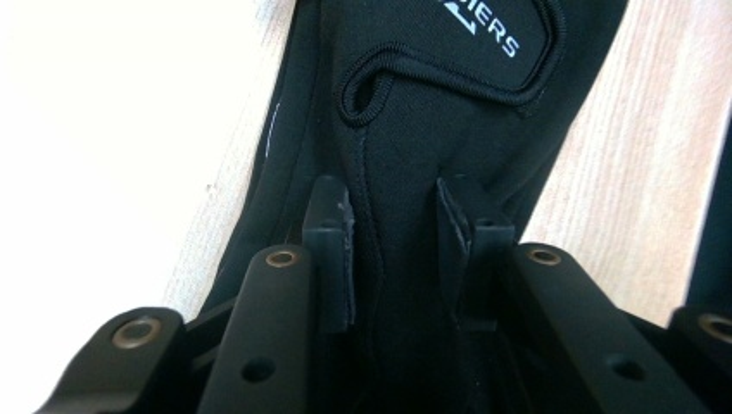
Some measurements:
Which one is closer up, pixel <4, 123> or pixel <315, 268>? Format: JSON Answer: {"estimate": "pixel <315, 268>"}
I need to know which is nearer the camera, pixel <570, 111> or pixel <708, 238>. Format: JSON Answer: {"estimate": "pixel <570, 111>"}
Guess how far the glove at <430, 130> is from the lens. Give it in centimetres. No need to be exact. Format: JSON Answer: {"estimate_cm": 9}
the depth at pixel <618, 183> (centimetres)? No need to be exact. Format: JSON Answer: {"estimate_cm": 12}
I'd like the distance from the camera to pixel <449, 226>. Give it in centimetres. No need to be exact. Format: JSON Answer: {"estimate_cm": 9}
What's the distance from my viewpoint to pixel <358, 195> (centimetres)? No need to be exact. Format: JSON Answer: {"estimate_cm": 9}
how far apart pixel <570, 111> and pixel <618, 183>
Give it in centimetres. No need to be exact. Format: JSON Answer: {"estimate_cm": 4}
